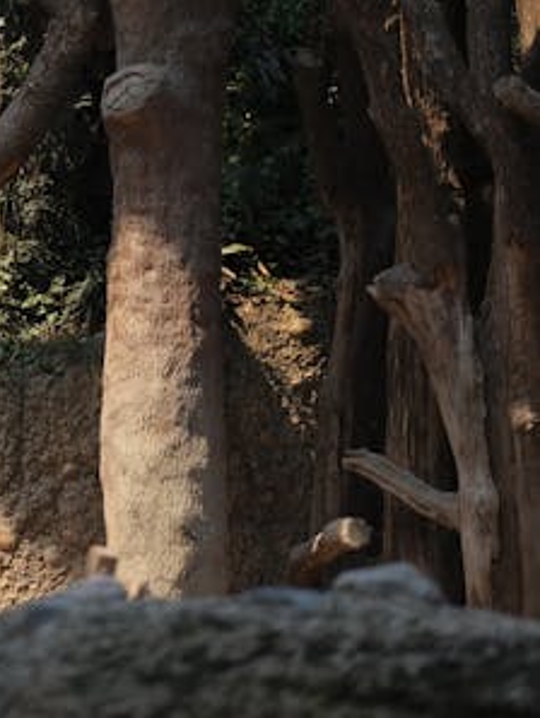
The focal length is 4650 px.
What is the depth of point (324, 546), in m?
19.09
